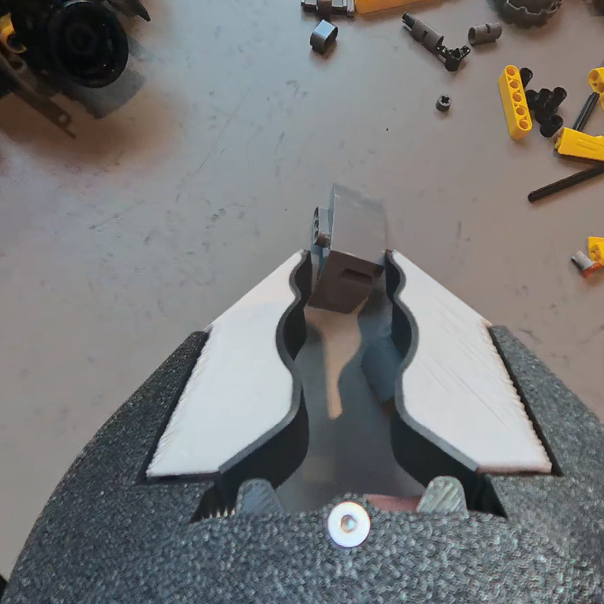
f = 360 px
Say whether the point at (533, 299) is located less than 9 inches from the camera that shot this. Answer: yes
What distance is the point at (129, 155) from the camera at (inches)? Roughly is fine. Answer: approximately 7 inches
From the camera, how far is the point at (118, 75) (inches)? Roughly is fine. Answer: approximately 6 inches
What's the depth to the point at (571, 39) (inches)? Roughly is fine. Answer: approximately 7 inches
